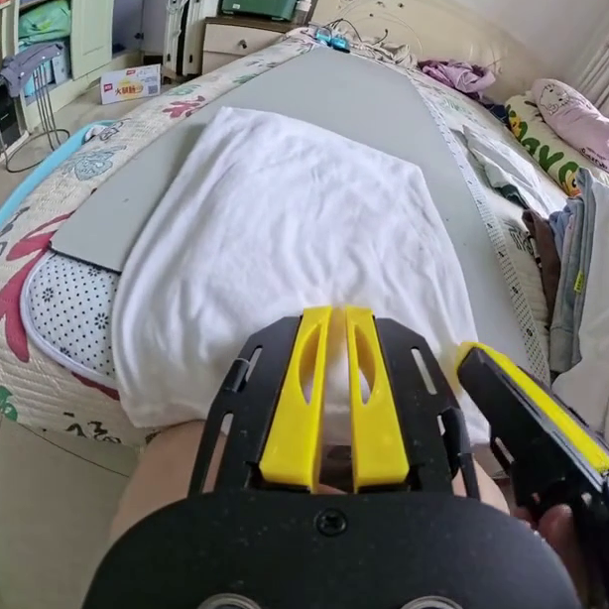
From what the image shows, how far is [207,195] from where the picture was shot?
0.230 m

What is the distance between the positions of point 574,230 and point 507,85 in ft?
7.794

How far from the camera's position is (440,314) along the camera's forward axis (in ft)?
0.739

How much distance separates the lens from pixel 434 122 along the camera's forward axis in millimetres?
666

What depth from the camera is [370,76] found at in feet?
2.741

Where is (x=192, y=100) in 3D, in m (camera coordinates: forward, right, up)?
(0.441, -0.232, 0.396)

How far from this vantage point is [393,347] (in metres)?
0.095

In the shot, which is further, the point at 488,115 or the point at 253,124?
the point at 488,115

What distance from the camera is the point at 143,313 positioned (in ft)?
0.587

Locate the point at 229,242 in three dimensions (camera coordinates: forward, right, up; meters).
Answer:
(0.206, -0.058, 0.047)

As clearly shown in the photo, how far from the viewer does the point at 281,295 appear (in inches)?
7.78

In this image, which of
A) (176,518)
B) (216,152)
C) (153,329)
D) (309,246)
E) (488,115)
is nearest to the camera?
(176,518)

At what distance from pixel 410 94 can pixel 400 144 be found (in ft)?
2.045

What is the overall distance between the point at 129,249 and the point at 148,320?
0.272 ft

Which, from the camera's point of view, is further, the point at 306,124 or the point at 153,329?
the point at 306,124

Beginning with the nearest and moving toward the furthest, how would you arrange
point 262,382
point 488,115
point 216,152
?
point 262,382 < point 216,152 < point 488,115

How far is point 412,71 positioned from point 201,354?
2095mm

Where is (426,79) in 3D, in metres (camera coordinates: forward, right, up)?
(1.313, 0.737, 1.447)

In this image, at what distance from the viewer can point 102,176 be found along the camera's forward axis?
27.5cm

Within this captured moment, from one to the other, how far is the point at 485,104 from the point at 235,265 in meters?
2.385

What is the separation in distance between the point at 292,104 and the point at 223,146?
29.4 centimetres

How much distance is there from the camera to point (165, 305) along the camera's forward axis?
0.181 m

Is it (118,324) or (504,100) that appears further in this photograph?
(504,100)
